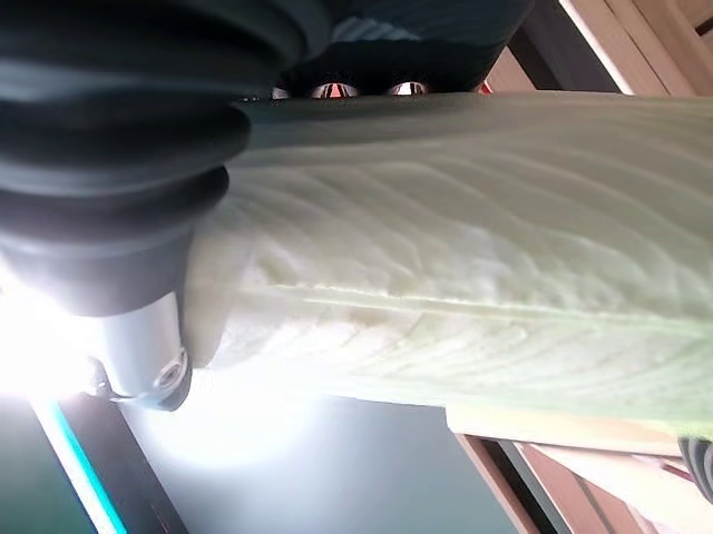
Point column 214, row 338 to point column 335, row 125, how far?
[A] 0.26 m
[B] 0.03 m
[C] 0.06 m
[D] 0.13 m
[C]
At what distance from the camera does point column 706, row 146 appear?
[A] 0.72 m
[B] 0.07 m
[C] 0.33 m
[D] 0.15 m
[B]
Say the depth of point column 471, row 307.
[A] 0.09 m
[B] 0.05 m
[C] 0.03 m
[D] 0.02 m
[A]
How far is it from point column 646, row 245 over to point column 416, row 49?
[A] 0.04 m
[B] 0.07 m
[B]
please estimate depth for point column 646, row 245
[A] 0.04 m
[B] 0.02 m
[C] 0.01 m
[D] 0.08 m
[D]
